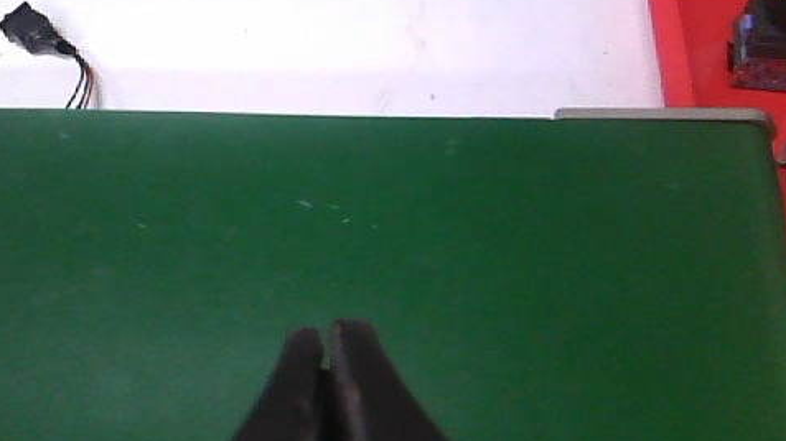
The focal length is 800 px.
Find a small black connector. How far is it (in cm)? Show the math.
Location: (27, 28)
Edges: (9, 15), (64, 55)
Size in the image = sqrt((64 - 9)^2 + (55 - 15)^2) = 68 px
Actual size: about 3.6 cm
Depth = focal length * actual size / size in the image = 800 * 3.6 / 68 = 42.4 cm
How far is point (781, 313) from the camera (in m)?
0.255
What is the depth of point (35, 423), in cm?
26.7
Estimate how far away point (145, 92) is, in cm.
41.4
